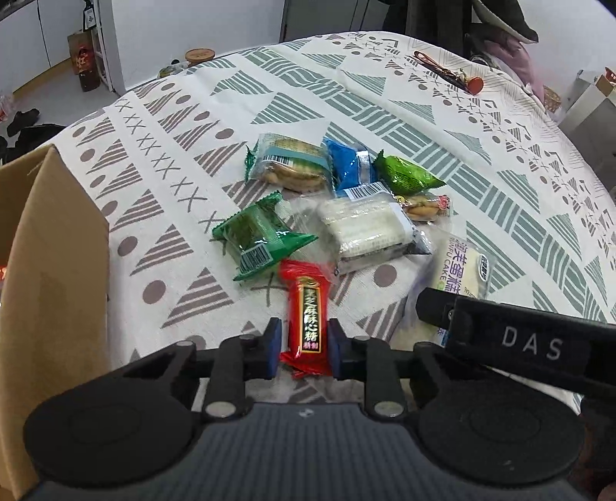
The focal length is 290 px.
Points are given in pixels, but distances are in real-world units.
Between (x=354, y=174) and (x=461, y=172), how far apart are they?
140 millimetres

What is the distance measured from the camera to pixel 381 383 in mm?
71

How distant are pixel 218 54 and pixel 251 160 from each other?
1369 millimetres

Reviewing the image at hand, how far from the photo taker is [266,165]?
0.654 ft

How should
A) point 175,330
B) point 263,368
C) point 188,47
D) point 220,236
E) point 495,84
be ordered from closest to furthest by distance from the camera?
point 263,368 → point 175,330 → point 220,236 → point 495,84 → point 188,47

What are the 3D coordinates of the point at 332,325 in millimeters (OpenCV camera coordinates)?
(12, 32, 131)

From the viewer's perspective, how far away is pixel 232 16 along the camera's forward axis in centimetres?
98.4

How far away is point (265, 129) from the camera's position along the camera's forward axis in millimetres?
252

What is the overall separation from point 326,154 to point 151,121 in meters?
0.192

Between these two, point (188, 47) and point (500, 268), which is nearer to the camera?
point (500, 268)

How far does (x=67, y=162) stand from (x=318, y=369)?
0.988ft

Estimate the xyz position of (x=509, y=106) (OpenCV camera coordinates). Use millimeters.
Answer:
(420, -310, 419)

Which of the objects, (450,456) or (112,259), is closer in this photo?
(450,456)

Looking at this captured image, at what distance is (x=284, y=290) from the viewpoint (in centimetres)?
17.3

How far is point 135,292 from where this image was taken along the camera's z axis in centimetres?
16.3

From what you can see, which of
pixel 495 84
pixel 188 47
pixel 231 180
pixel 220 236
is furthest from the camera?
pixel 188 47

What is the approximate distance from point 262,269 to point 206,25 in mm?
1397

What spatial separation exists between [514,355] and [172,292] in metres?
0.177

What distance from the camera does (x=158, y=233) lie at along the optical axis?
0.611 ft

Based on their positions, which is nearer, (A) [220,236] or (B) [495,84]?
(A) [220,236]

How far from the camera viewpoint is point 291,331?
141 millimetres

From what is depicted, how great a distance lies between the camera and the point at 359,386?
0.476 feet

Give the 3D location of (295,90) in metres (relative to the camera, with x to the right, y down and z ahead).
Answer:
(-0.012, -0.198, 0.302)
